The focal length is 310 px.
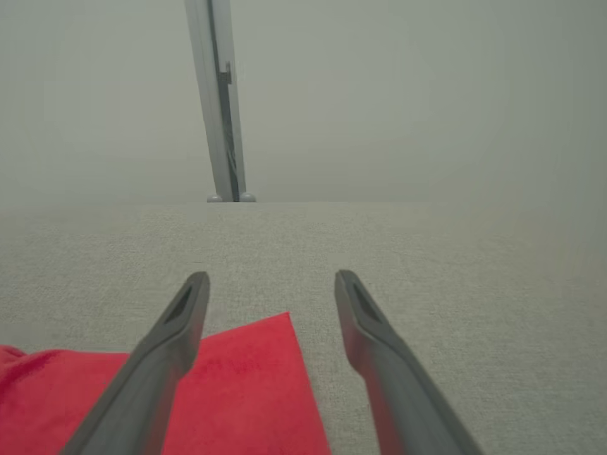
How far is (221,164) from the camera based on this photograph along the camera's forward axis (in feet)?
2.229

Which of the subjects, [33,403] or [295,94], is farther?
[295,94]

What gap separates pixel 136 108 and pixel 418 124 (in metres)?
0.562

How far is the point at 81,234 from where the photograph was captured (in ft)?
1.081

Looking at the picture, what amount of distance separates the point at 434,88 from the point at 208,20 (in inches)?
16.57

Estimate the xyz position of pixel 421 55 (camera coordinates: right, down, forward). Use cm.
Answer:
(20.3, -29.8, 56.1)

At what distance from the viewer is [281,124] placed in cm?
63.3

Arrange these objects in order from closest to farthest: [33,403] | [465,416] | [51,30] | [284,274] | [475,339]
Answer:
[33,403], [465,416], [475,339], [284,274], [51,30]

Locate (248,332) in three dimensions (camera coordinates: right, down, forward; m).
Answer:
(-0.035, 0.068, 0.198)

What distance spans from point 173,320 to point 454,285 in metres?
0.260

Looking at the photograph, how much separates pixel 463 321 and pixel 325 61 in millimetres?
495

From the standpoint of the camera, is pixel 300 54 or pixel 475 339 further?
pixel 300 54

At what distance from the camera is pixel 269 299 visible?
0.250 m

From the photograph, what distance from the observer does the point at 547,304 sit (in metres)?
0.267

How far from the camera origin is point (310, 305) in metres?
0.248

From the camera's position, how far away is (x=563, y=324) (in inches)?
9.85

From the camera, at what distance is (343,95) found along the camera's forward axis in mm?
600

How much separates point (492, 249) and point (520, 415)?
0.590 feet

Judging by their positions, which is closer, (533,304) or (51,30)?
(533,304)

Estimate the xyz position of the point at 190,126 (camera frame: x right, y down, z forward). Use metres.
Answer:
(-0.233, -0.209, 0.626)

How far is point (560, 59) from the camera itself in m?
0.559

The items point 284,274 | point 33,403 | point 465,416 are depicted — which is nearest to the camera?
point 33,403

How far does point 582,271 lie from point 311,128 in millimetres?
472
